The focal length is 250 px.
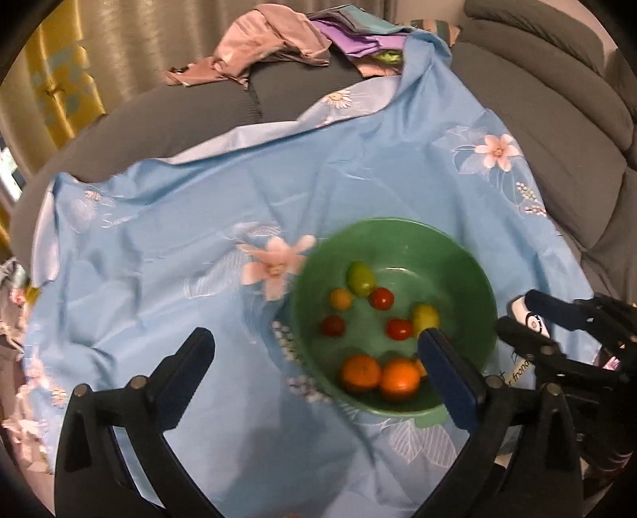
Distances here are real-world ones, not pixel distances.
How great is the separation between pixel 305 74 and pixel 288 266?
0.461m

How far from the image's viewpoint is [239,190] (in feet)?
1.348

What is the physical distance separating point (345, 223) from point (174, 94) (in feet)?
1.521

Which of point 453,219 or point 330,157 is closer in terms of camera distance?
point 453,219

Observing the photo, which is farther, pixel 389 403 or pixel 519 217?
pixel 519 217

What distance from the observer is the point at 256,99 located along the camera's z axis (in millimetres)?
445

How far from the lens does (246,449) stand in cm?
19.9

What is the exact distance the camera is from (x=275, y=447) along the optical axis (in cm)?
20.1

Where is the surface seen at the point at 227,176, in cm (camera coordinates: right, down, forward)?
(-18.3, -16.7, 44.1)

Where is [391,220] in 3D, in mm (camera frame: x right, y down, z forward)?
(81, -46, 266)

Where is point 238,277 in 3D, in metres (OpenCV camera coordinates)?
(-0.101, 0.020, 0.293)

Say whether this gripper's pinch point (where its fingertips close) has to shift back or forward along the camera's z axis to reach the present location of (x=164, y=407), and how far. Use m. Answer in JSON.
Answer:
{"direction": "back", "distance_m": 0.073}

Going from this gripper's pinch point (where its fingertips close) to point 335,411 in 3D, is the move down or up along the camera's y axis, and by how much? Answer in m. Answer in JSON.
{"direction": "down", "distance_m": 0.107}

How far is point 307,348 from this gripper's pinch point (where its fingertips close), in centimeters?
8.7

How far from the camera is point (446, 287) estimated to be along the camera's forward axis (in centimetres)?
27.6

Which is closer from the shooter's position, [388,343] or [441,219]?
[388,343]

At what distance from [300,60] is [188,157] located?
332mm

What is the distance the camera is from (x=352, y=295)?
0.975 feet

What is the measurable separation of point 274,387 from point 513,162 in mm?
628

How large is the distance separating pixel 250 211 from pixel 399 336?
285 millimetres

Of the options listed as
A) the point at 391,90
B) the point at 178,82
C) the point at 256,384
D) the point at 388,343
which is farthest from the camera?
the point at 391,90

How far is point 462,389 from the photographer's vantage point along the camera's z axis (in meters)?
0.064

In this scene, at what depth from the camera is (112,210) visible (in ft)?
1.235

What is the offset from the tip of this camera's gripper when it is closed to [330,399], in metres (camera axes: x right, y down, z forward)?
(0.010, 0.097, 0.076)

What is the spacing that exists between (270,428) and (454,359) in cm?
22.3

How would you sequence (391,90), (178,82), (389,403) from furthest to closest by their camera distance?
(391,90) → (178,82) → (389,403)

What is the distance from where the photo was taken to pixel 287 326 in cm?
25.2
